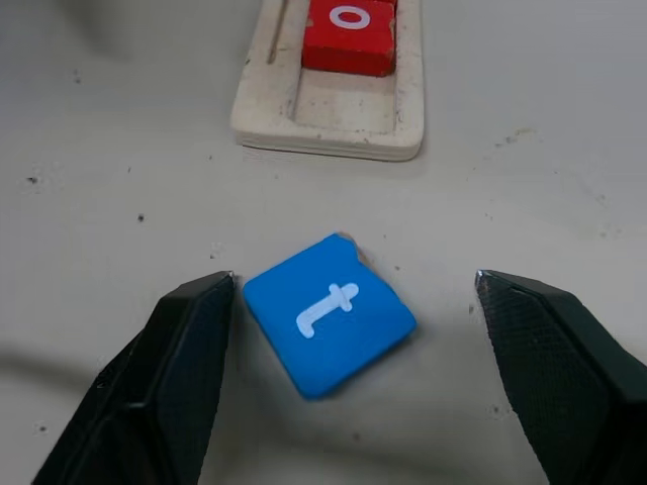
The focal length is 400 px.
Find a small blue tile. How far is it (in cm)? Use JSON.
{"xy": [329, 315], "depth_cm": 8.9}
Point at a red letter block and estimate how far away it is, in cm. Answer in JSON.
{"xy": [349, 37], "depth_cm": 13.2}
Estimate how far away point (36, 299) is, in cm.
9.6
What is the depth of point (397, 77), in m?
0.133
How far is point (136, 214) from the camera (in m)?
0.108
